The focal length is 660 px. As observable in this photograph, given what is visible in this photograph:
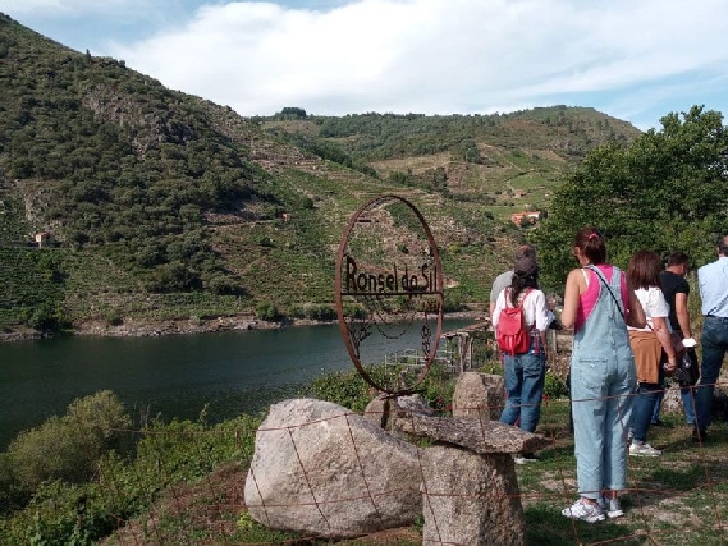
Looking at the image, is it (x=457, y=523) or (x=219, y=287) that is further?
(x=219, y=287)

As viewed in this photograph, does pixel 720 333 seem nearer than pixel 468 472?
No

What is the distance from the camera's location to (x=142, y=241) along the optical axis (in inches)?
2189

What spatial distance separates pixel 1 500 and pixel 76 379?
15.2 meters

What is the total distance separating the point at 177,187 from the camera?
65.3 meters

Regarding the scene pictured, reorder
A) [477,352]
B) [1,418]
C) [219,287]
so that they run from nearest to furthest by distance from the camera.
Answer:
[477,352] → [1,418] → [219,287]

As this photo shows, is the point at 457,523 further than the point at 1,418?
No

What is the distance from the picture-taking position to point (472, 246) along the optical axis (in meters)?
63.4

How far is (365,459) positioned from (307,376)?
2551 cm

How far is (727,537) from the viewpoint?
3777 millimetres

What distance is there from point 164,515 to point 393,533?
2375mm

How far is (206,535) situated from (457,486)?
252 centimetres

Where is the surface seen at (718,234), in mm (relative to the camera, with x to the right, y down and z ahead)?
(12567, -1360, 23455)

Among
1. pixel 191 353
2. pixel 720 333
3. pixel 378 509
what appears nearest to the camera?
pixel 378 509

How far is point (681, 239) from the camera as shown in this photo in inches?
892

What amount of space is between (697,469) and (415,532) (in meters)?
2.24

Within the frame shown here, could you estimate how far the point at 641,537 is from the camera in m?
3.80

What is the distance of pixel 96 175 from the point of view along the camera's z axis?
63.0 m

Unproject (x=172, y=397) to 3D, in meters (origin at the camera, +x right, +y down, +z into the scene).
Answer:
(-7.89, 5.11, 27.32)

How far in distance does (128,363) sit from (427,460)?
33.0m

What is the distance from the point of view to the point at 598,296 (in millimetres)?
3997

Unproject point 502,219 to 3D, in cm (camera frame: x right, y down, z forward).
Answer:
(1655, -643, 7936)

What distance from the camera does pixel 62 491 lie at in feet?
35.6
